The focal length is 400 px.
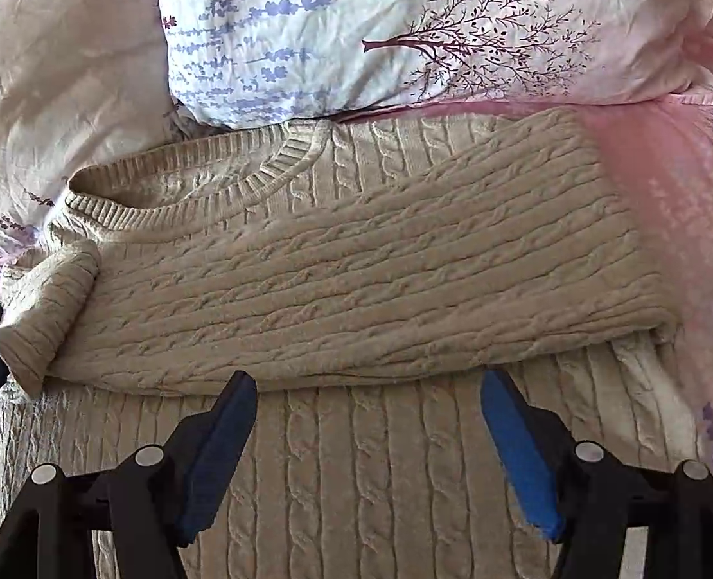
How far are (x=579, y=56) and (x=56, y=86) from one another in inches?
13.96

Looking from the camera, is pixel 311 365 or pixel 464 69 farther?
pixel 464 69

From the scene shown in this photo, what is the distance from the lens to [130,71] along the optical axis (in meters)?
0.222

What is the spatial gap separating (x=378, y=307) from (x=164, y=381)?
11.2 centimetres

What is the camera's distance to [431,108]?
9.22 inches

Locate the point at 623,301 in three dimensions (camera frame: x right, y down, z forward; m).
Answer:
(0.101, 0.005, 0.125)

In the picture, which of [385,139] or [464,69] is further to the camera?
[385,139]

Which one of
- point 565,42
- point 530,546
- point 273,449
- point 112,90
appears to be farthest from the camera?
point 112,90

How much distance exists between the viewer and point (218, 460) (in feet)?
0.276

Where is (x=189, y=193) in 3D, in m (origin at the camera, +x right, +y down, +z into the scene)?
(-0.122, -0.068, 0.264)

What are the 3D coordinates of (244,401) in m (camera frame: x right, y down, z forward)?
(-0.031, 0.031, 0.104)

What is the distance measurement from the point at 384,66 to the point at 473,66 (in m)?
0.053

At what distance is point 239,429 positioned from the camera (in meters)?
0.098

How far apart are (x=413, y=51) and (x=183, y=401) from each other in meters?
0.223

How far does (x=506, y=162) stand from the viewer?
7.20 inches

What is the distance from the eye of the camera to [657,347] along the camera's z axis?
0.128 meters

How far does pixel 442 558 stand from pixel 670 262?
165 mm

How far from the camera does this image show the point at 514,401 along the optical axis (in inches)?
3.65

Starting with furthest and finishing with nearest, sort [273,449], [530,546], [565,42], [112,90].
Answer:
[112,90] > [565,42] > [273,449] > [530,546]

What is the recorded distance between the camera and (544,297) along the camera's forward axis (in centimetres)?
14.1

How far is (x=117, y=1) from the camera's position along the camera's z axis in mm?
182

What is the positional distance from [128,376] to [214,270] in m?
0.077

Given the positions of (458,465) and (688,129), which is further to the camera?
(688,129)
